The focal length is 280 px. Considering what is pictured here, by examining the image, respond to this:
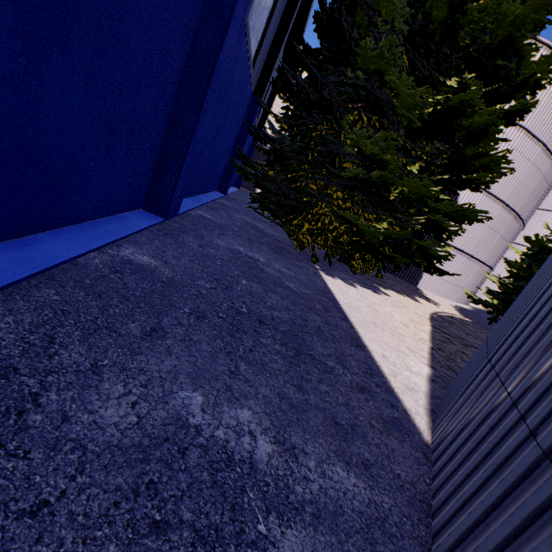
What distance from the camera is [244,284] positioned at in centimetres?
448

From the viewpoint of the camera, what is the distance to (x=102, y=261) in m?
3.18

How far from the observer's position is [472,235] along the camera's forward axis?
15109 millimetres

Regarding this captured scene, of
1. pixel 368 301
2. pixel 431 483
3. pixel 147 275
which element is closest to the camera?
pixel 431 483

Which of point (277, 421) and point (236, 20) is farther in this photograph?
point (236, 20)

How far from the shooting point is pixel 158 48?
3.86 metres

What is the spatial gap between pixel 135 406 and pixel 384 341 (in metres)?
4.21

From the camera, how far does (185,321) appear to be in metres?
2.83

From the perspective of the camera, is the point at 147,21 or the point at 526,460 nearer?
the point at 526,460

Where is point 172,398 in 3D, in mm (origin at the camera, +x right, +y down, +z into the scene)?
(-726, 852, 1927)

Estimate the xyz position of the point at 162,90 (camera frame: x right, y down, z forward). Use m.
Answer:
(-1.84, -3.00, 4.48)

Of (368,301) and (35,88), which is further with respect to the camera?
(368,301)

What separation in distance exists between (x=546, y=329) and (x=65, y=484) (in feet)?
10.2

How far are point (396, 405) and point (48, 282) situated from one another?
3.72 meters

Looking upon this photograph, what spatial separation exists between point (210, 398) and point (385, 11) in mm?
8970

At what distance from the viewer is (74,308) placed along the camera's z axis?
231 centimetres

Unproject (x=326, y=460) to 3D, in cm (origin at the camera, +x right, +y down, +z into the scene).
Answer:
(37, 135, 202)

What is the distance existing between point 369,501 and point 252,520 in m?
0.89

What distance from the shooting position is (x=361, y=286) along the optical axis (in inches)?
338

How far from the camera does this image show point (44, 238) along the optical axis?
9.87 ft

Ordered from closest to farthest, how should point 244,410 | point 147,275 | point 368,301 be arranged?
point 244,410 < point 147,275 < point 368,301

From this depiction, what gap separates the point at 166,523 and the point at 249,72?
43.3 ft

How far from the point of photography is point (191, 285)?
3.63m
